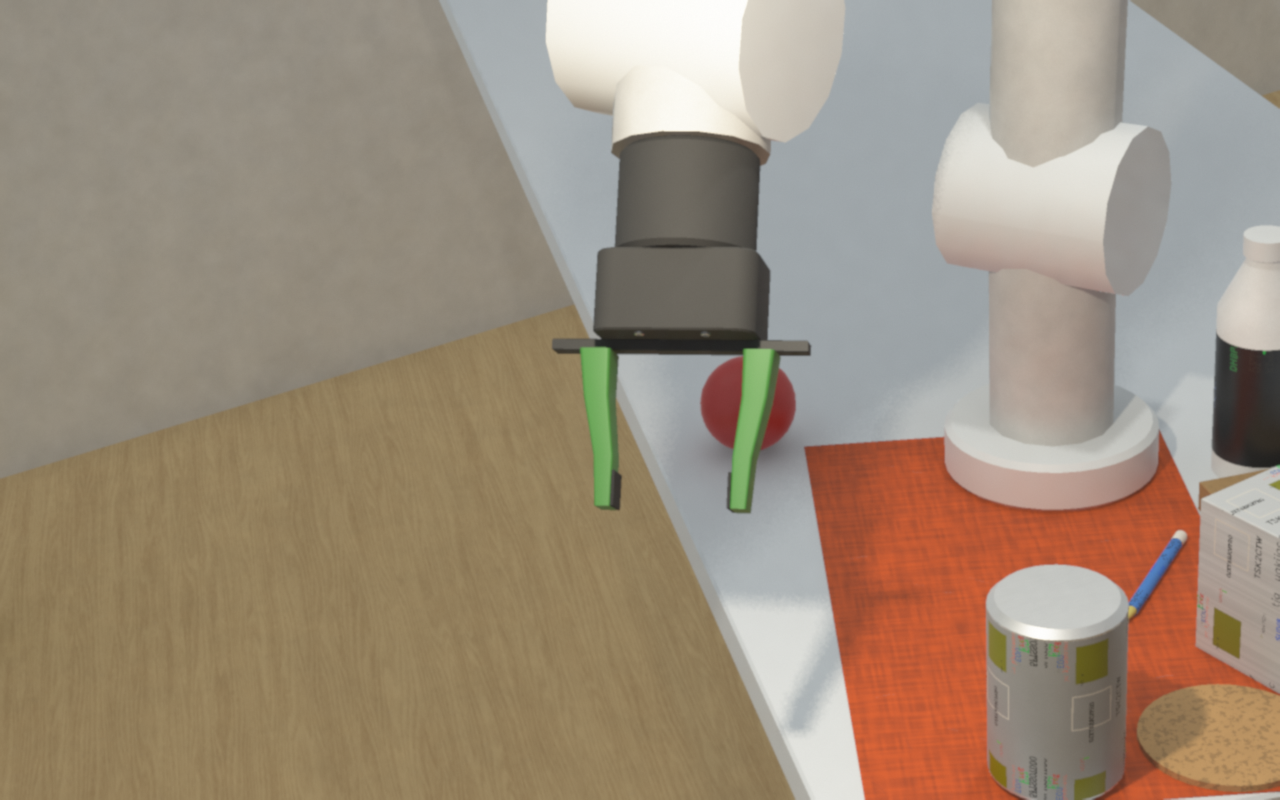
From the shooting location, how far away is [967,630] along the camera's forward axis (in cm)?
144.6

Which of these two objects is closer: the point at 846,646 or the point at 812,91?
the point at 812,91

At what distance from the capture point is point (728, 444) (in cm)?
165.7

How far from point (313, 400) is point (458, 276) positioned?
1.106 feet

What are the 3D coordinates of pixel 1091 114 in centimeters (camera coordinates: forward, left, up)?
(148.2, -27.9, 17.6)

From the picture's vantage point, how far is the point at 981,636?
4.721 ft

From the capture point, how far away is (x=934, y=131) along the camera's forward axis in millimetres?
2226

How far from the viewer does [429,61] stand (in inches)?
153.42

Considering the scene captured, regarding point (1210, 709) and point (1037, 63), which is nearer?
point (1210, 709)

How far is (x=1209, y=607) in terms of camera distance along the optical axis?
139.1 cm

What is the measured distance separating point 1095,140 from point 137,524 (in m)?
2.368

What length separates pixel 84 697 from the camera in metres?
3.168

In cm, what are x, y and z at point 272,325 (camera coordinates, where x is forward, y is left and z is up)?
(391.6, 59.9, 12.1)

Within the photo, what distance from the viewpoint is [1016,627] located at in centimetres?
124.4

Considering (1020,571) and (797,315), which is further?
(797,315)

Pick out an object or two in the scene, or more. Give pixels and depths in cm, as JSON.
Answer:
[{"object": "pen", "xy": [1156, 572], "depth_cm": 147.7}]

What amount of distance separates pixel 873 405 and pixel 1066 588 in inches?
18.50

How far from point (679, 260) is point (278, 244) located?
2.738 m
